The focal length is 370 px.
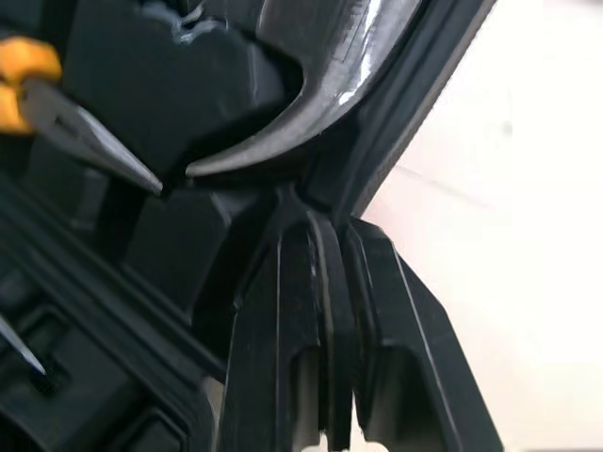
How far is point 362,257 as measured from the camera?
0.234 ft

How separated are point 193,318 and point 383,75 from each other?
0.08 meters

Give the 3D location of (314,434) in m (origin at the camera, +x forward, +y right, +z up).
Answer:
(0.060, 0.002, -0.034)

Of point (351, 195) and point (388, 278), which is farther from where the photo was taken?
point (351, 195)

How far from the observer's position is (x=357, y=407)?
65 mm

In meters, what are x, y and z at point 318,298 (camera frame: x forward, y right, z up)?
(0.066, 0.003, -0.012)

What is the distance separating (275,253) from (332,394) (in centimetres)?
2.8

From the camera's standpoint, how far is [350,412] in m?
0.06

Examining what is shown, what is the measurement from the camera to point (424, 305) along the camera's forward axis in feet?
0.21

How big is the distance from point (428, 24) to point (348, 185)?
3.9 centimetres

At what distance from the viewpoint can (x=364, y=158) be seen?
0.287 feet

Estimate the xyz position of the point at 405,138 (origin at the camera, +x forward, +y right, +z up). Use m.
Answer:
(0.088, 0.025, 0.022)

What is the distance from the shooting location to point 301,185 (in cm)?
9.6

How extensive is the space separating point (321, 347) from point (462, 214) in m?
0.19

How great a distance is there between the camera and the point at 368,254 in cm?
7.2

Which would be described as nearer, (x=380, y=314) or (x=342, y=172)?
(x=380, y=314)

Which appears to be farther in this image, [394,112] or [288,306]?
[394,112]

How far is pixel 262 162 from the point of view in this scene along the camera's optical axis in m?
0.09

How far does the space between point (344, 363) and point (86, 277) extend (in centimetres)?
10.5

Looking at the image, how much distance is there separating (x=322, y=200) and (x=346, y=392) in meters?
0.05

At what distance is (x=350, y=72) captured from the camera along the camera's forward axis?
3.13 inches
